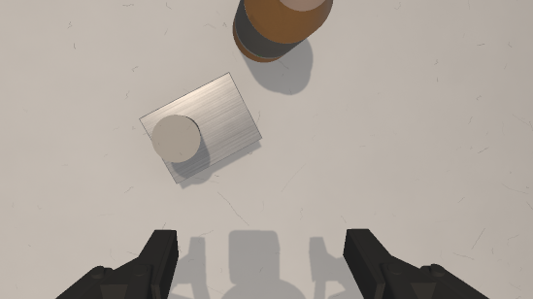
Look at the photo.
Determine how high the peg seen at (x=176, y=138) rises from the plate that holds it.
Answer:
44 mm.
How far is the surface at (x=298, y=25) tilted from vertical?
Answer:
28 degrees.
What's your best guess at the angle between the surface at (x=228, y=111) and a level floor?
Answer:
0 degrees.
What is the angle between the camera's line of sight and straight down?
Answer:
14 degrees.
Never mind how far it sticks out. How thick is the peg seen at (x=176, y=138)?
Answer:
25 mm.
